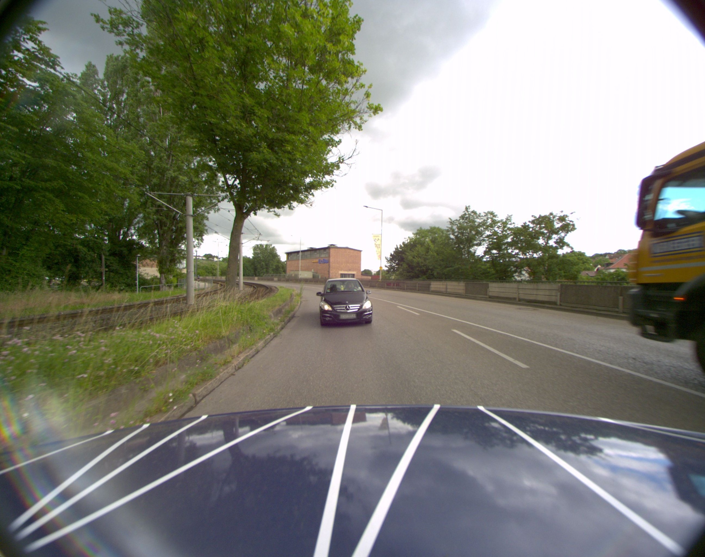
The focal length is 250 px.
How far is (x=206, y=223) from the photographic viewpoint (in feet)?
95.0

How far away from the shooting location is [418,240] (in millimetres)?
43426

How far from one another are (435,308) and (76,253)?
28737 mm

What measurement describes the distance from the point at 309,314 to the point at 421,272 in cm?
2407

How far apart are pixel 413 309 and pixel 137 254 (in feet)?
118

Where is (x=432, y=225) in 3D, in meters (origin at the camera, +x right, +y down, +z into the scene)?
(15.44, -10.82, 48.55)

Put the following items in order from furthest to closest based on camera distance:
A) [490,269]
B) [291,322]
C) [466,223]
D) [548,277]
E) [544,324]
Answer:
[466,223] → [490,269] → [548,277] → [291,322] → [544,324]

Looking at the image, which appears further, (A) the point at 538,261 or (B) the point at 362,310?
(A) the point at 538,261

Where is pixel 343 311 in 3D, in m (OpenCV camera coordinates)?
(-0.33, 0.92, 7.73)

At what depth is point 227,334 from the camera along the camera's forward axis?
540cm

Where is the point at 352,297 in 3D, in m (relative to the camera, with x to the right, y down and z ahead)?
(-0.04, 0.54, 8.39)

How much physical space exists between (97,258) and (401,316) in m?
28.4

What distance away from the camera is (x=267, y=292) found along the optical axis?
26808mm

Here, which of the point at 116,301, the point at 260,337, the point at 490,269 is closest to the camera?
the point at 260,337

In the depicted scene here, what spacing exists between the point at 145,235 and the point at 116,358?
98.3 ft

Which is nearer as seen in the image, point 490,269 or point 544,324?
point 544,324

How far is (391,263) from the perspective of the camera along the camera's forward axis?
43.6 meters

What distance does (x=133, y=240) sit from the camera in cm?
2837

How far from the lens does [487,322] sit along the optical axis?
28.0 feet

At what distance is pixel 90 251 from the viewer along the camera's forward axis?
23.2 metres

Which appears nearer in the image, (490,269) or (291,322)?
(291,322)

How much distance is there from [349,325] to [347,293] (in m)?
1.58

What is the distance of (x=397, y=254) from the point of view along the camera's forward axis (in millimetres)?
42753
